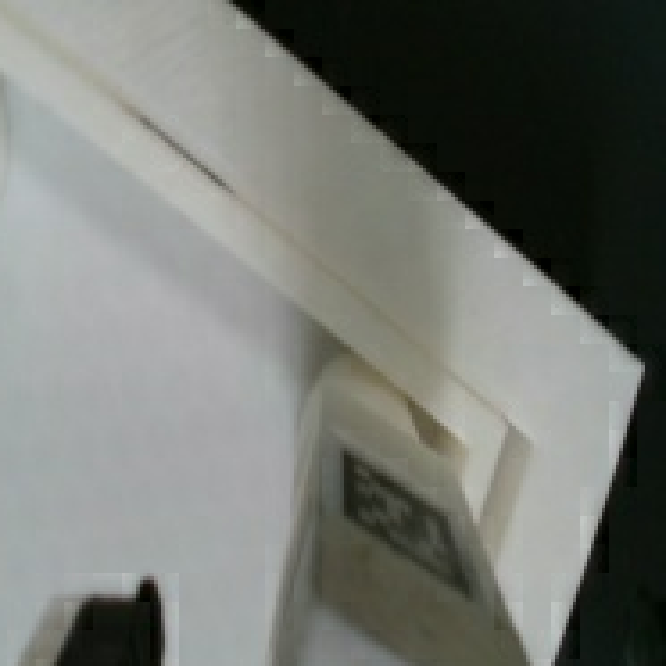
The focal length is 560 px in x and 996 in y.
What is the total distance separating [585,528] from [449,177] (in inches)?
2.33

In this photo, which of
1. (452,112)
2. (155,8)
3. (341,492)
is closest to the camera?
(341,492)

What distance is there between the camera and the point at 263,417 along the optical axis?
5.99 inches

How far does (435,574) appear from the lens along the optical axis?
8.1 centimetres

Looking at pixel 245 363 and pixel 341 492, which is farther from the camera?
pixel 245 363

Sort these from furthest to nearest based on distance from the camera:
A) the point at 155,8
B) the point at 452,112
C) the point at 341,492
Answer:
the point at 452,112 → the point at 155,8 → the point at 341,492

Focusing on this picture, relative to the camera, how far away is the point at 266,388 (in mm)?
151

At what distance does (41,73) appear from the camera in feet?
0.393

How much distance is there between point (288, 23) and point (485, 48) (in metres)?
0.051

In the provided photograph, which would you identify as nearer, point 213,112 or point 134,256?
point 213,112

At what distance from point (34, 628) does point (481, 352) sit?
126 millimetres

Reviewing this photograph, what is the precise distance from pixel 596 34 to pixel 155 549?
0.140 metres

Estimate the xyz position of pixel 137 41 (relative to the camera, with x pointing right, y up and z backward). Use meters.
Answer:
(-0.040, 0.033, -0.118)

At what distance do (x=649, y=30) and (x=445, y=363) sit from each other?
7.8 centimetres

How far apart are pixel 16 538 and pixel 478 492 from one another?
0.396 ft

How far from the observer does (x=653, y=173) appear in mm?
149

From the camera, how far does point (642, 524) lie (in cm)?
15.9

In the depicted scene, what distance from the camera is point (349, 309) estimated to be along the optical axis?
0.124 meters

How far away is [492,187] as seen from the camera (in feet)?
0.487

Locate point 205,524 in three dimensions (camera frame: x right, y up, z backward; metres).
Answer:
(-0.034, -0.029, -0.155)

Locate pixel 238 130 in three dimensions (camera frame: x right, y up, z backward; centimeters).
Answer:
(-2.0, 2.4, -12.0)

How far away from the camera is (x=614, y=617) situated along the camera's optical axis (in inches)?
6.39

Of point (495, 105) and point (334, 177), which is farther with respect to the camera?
point (495, 105)
